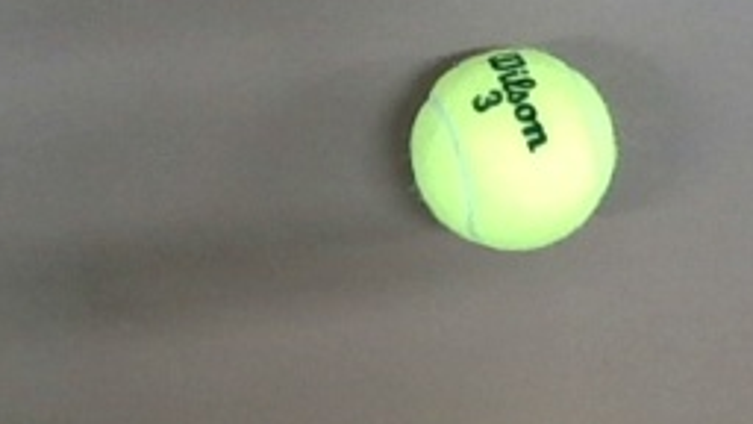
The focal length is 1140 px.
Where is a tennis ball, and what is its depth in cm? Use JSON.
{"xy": [513, 136], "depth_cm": 35.8}
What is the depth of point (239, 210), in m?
0.421
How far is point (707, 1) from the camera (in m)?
0.408
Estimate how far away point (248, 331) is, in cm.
43.3
